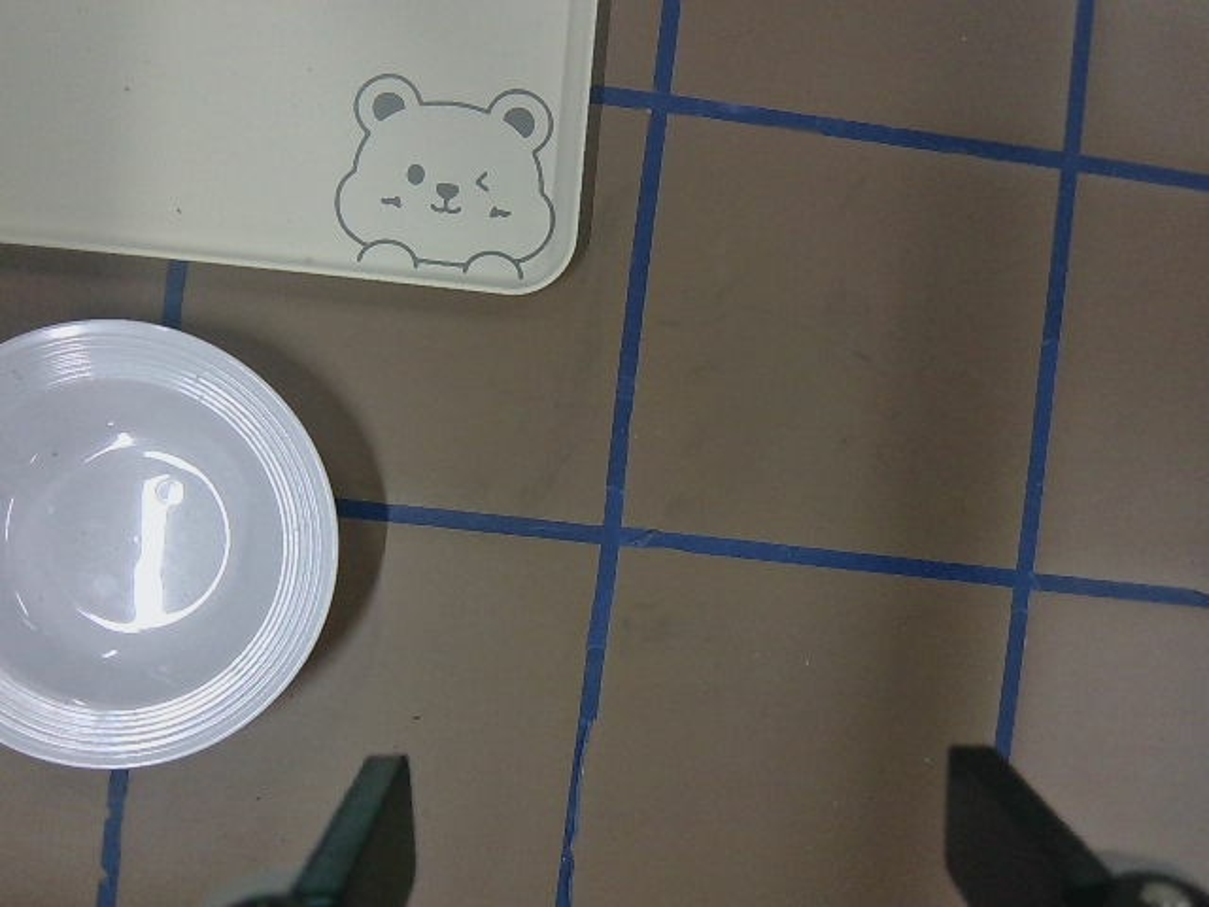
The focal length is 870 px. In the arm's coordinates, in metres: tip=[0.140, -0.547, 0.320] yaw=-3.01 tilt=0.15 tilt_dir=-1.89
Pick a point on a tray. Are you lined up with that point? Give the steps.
Tray: pixel (380, 140)
Where the gripper would land: (595, 581)
Error right in the image ≈ -0.112 m
Error up in the image ≈ 0.241 m
Image right, in the arm's axes = (cos(yaw), sin(yaw)) = (cos(-3.01), sin(-3.01)) = (-0.991, -0.131)
Image up, in the arm's axes = (-sin(yaw), cos(yaw)) = (0.131, -0.991)
Move = error right × image right + error up × image up = -0.112 × (-0.991, -0.131) + 0.241 × (0.131, -0.991) = (0.143, -0.224) m
New position = tip + move = (0.140, -0.547) + (0.143, -0.224) = (0.283, -0.771) m
Distance to move = √(0.143² + (-0.224)²) = 0.266 m
Lined up (within 0.02 m)? 0.266 ≥ 0.02, so no
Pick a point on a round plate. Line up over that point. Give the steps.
Round plate: pixel (170, 509)
Where the gripper would land: (595, 581)
Error right in the image ≈ -0.224 m
Error up in the image ≈ 0.045 m
Image right, in the arm's axes = (cos(yaw), sin(yaw)) = (cos(-3.01), sin(-3.01)) = (-0.991, -0.131)
Image up, in the arm's axes = (-sin(yaw), cos(yaw)) = (0.131, -0.991)
Move = error right × image right + error up × image up = -0.224 × (-0.991, -0.131) + 0.045 × (0.131, -0.991) = (0.228, -0.015) m
New position = tip + move = (0.140, -0.547) + (0.228, -0.015) = (0.368, -0.562) m
Distance to move = √(0.228² + (-0.015)²) = 0.228 m
Already lined up (within 0.02 m)? 0.228 ≥ 0.02, so no
